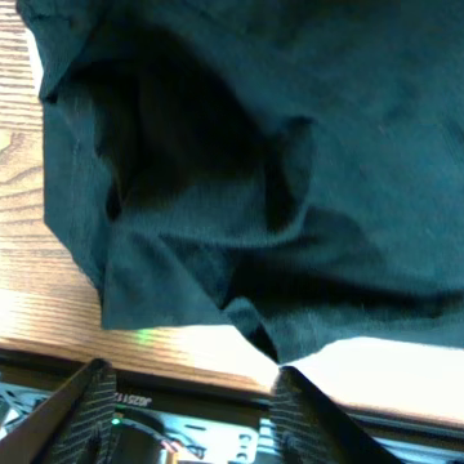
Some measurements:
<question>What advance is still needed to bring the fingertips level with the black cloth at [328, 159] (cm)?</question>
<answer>Approx. 8.1 cm</answer>
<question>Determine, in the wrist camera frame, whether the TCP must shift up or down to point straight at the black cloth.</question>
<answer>Up</answer>
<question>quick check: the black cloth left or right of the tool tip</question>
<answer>Right</answer>
